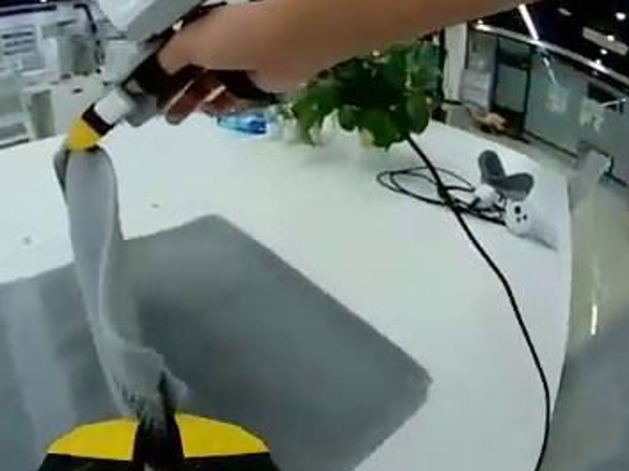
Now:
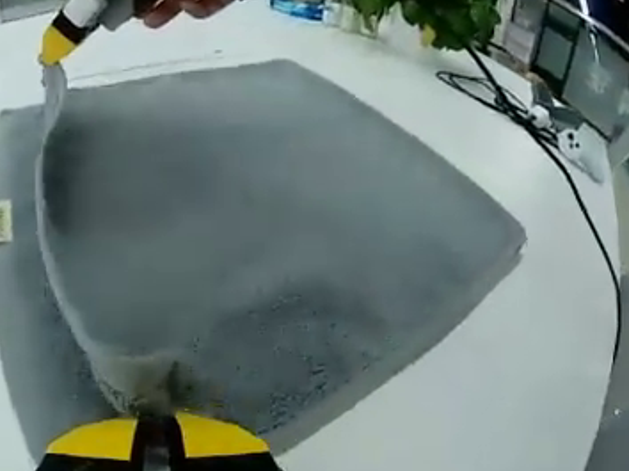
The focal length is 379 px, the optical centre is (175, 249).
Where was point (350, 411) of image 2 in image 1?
out of view
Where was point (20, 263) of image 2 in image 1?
out of view
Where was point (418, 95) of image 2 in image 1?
[350, 217]
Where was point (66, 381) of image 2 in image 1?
out of view
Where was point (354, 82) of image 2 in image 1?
[283, 221]
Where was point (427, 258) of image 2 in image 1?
[308, 433]
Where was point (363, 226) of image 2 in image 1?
[249, 412]
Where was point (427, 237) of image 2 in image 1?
[314, 409]
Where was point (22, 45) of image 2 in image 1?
out of view
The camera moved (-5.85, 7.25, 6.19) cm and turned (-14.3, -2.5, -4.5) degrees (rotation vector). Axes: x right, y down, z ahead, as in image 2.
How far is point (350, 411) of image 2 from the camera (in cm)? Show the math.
Match in image 1: out of view, so can't triangulate
Depth by eye: about 13.5 cm
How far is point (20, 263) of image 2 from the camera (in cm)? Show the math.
Match in image 1: out of view, so can't triangulate
Depth by eye: about 19.0 cm
